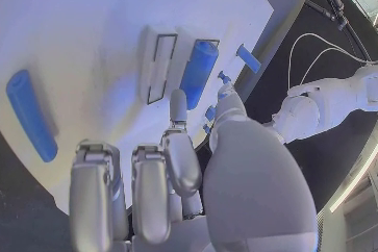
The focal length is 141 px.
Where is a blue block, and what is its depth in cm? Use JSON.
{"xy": [197, 72], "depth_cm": 12.6}
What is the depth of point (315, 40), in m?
0.463
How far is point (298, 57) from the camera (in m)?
0.522
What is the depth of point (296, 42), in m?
0.507
